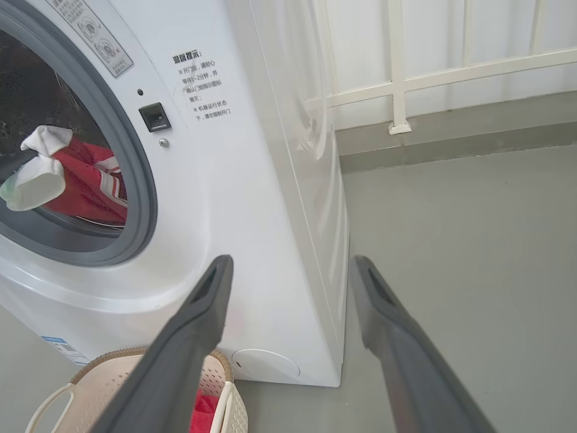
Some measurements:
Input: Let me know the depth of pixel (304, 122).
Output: About 329 mm.
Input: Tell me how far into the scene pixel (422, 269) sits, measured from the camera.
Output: About 577 mm.
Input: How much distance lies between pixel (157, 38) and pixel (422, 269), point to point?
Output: About 569 mm.
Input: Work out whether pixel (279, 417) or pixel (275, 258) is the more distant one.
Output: Pixel (279, 417).
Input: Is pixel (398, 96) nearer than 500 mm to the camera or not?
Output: Nope.
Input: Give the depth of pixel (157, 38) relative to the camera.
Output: About 184 mm.
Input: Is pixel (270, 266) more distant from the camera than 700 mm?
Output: Nope.
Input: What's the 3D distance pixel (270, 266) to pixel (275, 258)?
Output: About 12 mm.
